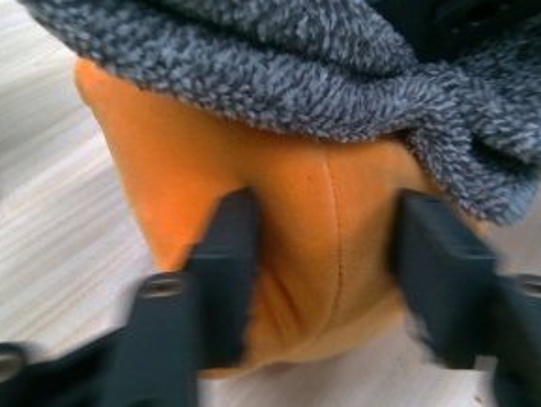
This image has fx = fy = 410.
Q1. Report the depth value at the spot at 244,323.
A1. About 7.7 centimeters

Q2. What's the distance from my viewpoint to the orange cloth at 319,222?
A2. About 8.4 centimeters

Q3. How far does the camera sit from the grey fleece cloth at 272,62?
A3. About 7.8 centimeters

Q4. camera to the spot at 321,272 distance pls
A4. About 8.7 centimeters

